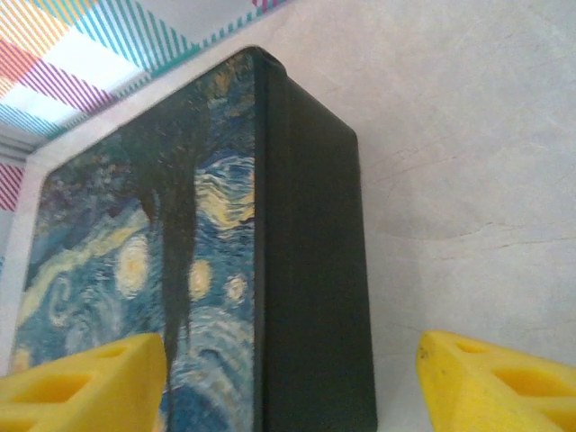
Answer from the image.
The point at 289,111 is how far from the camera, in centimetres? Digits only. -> 15.0
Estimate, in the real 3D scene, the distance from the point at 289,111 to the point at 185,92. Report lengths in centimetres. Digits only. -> 5.9
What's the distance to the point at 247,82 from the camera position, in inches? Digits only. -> 5.7
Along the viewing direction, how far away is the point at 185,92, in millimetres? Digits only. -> 174
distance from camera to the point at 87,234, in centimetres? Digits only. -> 21.3
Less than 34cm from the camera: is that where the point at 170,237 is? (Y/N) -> Y
